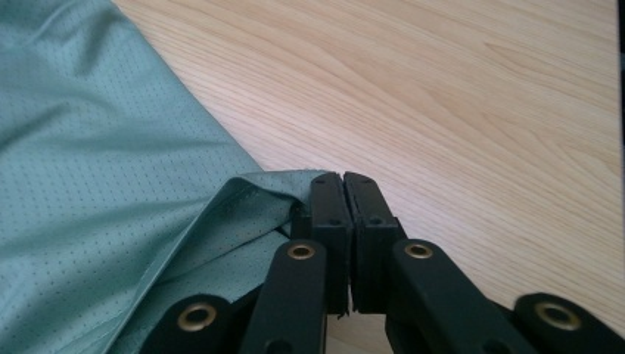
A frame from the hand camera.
### What is the distance between the camera and pixel [176, 155]?
about 12.1 cm

### Could you figure out which of pixel [422, 261] and pixel [609, 217] is farther away?
pixel [609, 217]

### Depth estimate for pixel [597, 214], please.
about 14.9 cm

### Looking at this photo, what's the depth of pixel [190, 111]?
about 14.2 cm

